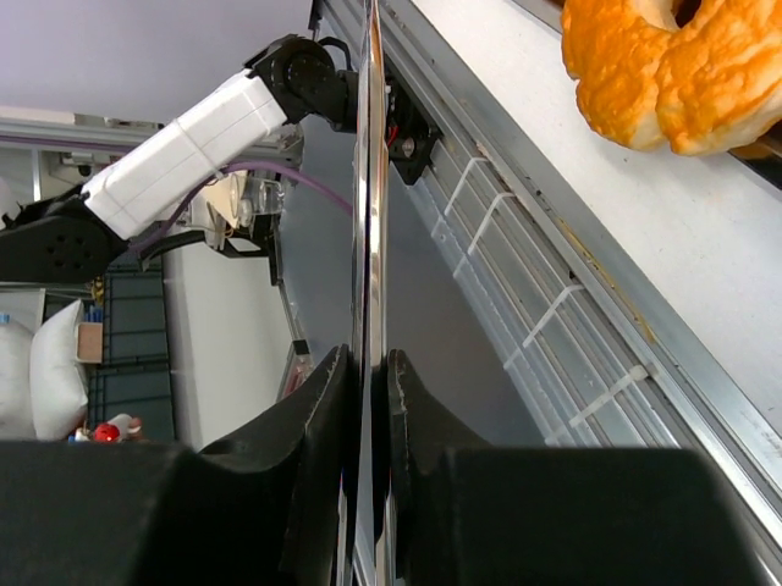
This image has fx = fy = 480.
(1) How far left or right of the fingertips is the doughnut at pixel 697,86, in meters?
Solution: From here, 0.130 m right.
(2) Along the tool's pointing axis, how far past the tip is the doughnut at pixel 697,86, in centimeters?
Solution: 10.9 cm along the approach axis.
